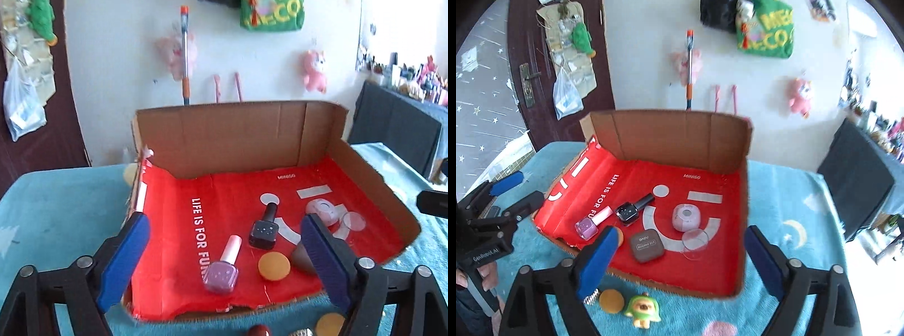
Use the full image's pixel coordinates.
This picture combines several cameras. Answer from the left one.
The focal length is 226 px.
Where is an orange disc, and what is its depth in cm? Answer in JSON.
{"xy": [330, 327], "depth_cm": 16.2}
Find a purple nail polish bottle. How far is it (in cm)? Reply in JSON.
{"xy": [224, 268], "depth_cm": 22.9}
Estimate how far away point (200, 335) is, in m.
0.18
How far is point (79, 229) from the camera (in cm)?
28.5
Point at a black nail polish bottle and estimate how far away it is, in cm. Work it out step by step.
Pixel: (264, 231)
Edge pixels: (254, 222), (278, 228)
Size in the image = sqrt((278 - 254)**2 + (228 - 222)**2) = 25 px
Actual size ~ 3.1 cm
Depth = focal length * actual size / size in the image = 226 * 3.1 / 25 = 28.0 cm
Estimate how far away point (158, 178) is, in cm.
35.3
